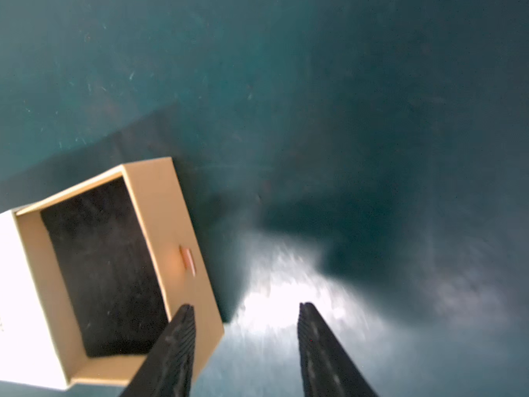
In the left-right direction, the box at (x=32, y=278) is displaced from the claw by 10.6 cm left.
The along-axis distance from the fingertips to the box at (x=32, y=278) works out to 3.5 cm.
